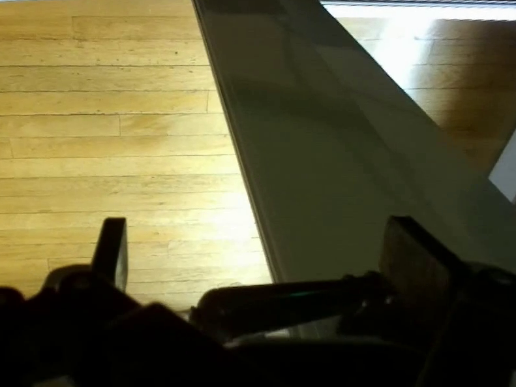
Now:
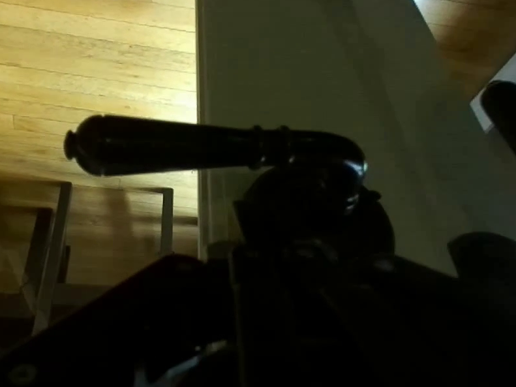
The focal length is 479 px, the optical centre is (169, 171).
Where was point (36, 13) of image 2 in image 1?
[62, 162]
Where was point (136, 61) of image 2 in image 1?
[159, 189]
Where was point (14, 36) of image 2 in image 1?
[44, 185]
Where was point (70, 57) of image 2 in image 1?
[98, 196]
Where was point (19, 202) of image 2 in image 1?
hidden
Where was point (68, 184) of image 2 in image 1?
hidden
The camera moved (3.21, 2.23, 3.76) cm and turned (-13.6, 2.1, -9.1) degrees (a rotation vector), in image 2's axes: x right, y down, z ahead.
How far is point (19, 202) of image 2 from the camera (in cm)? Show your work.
Match in image 1: hidden, so can't triangulate
Depth by eye ≈ 196.1 cm
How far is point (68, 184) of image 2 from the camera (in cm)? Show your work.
Match in image 1: hidden, so can't triangulate
Depth by eye ≈ 185.3 cm
